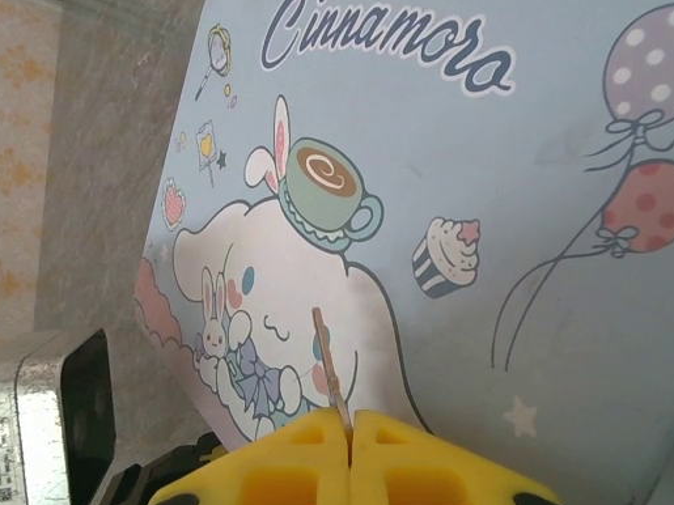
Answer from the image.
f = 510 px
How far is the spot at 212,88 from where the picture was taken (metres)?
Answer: 0.169
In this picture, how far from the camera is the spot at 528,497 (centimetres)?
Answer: 6.3
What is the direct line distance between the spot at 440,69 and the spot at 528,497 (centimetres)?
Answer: 8.5
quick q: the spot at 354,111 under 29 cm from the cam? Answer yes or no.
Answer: yes
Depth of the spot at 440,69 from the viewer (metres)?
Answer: 0.111
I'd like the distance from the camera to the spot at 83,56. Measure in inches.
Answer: 22.2
